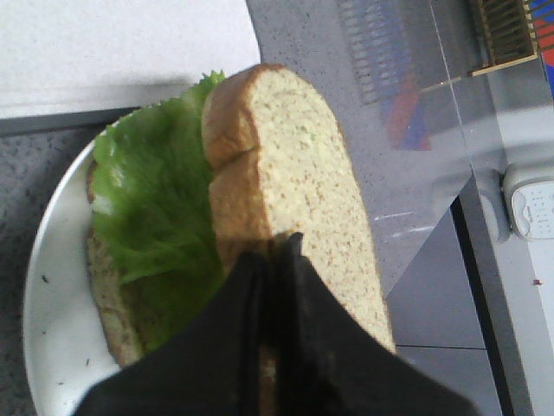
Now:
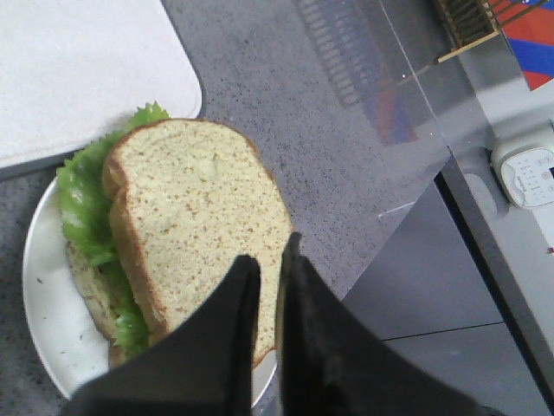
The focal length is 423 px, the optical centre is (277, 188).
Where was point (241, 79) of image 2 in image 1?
[298, 53]
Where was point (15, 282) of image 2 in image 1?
[12, 277]
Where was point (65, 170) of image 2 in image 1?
[104, 139]
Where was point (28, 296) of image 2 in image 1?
[31, 305]
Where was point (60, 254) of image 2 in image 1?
[76, 245]
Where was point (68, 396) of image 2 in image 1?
out of view
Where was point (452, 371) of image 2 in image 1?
hidden
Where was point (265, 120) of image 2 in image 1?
hidden
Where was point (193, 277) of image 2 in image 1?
hidden
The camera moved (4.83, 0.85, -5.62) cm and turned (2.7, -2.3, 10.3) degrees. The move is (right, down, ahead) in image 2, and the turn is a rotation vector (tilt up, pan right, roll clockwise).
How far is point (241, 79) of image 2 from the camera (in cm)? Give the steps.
Same point in image 1: (298, 53)
Lens distortion: small
Without the rotation = (298, 53) rotated by (-2.7, 2.3, -10.3) degrees = (292, 71)
Disparity in x = 292 - 241 = 51 px
Pixels from centre = 292 - 277 = 15 px
Depth = (focal length × move right - pixels from centre × move ahead) / disparity = (423 × 4.83 - 15 × (-5.62)) / 51 = (2043.09 - (-84.3)) / 51 = 2127.39 / 51 = 41.7 cm
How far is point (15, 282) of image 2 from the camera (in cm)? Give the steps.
Same point in image 1: (12, 277)
Lens distortion: small
Without the rotation = (12, 277) rotated by (-2.7, 2.3, -10.3) degrees = (53, 340)
Disparity in y = 340 - 282 = 58 px
Pixels from centre = 340 - 188 = 152 px
Depth = (focal length × move down - pixels from centre × move ahead) / disparity = (423 × 0.85 - 152 × (-5.62)) / 58 = (359.55 - (-854.24)) / 58 = 1213.79 / 58 = 20.9 cm
